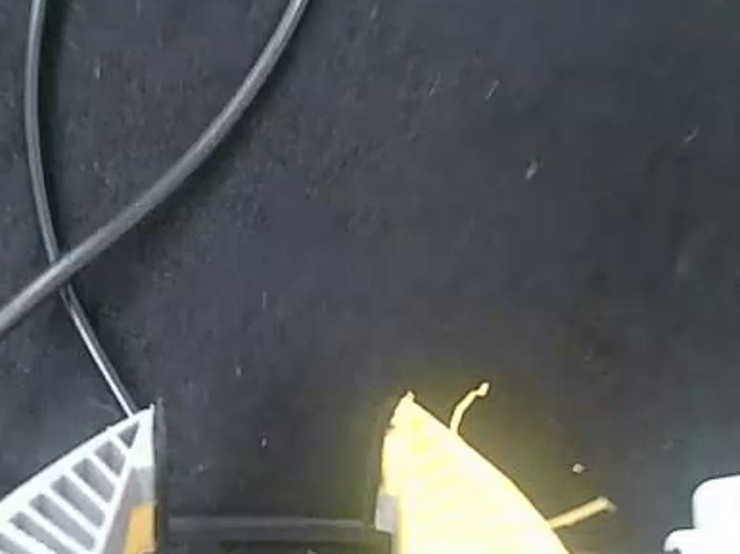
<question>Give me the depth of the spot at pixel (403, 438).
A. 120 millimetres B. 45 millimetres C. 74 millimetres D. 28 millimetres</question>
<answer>A. 120 millimetres</answer>
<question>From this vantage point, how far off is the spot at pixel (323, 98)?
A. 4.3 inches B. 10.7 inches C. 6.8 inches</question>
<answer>C. 6.8 inches</answer>
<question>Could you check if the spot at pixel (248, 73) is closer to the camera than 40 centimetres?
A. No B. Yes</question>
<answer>B. Yes</answer>
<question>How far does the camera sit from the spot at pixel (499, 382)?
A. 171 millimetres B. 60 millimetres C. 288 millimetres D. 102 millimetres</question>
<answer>A. 171 millimetres</answer>
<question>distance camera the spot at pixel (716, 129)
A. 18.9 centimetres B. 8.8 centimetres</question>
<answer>A. 18.9 centimetres</answer>
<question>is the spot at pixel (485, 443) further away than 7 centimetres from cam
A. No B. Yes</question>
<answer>B. Yes</answer>
